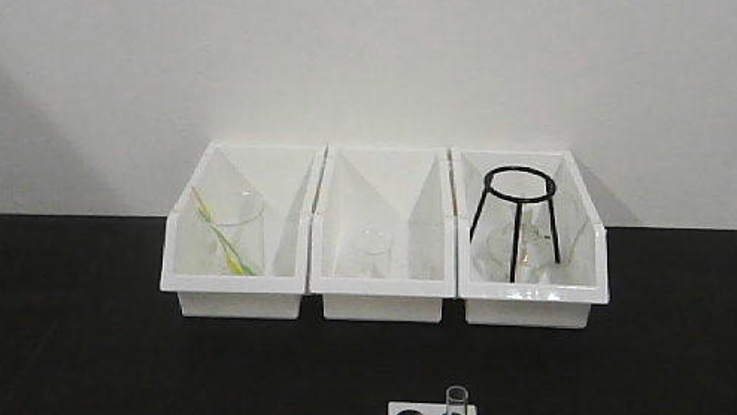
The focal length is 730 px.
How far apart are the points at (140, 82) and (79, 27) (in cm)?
9.9
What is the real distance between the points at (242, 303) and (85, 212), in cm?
34.3
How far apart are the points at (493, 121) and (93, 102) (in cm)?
51.8
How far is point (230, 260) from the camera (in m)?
0.879
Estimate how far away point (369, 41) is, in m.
0.905
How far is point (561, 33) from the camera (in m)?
0.884
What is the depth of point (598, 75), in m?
0.906
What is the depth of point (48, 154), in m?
0.992
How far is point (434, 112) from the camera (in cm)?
93.7
